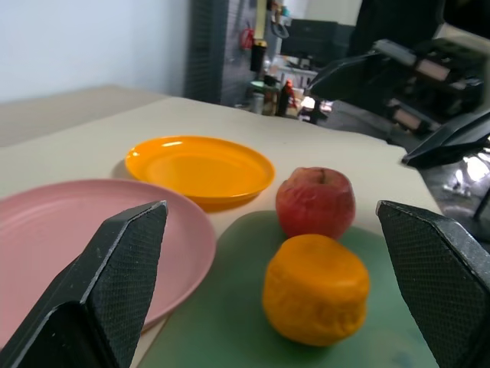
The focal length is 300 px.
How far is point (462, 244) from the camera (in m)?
0.067
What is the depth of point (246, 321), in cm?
21.2
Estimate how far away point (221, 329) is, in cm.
20.5
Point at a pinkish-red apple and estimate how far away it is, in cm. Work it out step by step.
Position in the image: (315, 202)
Edge pixels: (276, 200), (355, 204)
Size in pixels = sqrt((355 - 276)**2 + (204 - 200)**2) = 79 px
True size ~ 7.5 cm
Distance from the camera = focal length * true size / size in pixels = 300 * 7.5 / 79 = 28.5 cm
